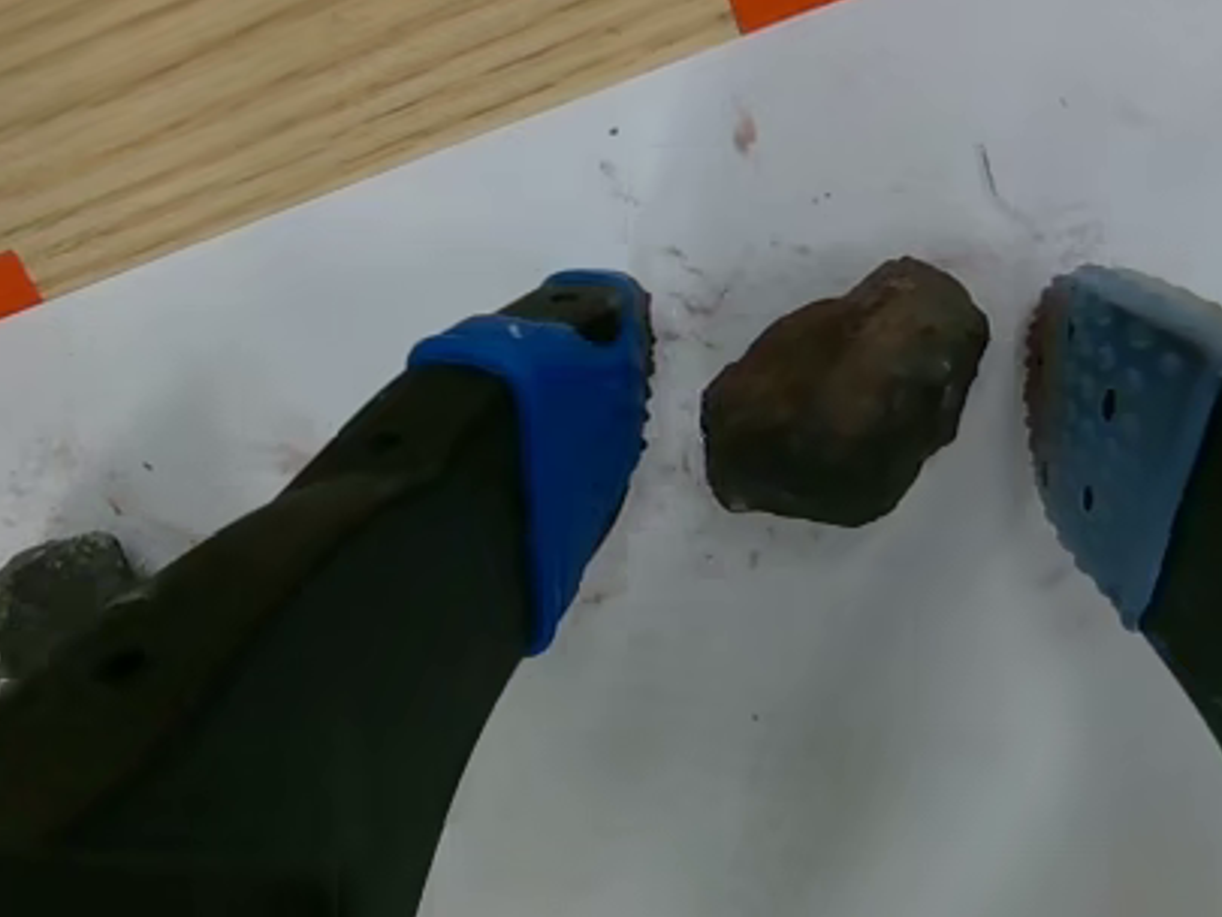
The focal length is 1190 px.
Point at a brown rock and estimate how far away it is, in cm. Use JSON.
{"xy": [849, 390], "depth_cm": 10.4}
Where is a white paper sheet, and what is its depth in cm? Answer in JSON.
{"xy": [876, 767], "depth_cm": 13.2}
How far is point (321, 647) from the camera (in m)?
0.08
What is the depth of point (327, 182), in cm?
12.3
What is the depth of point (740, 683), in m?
0.13
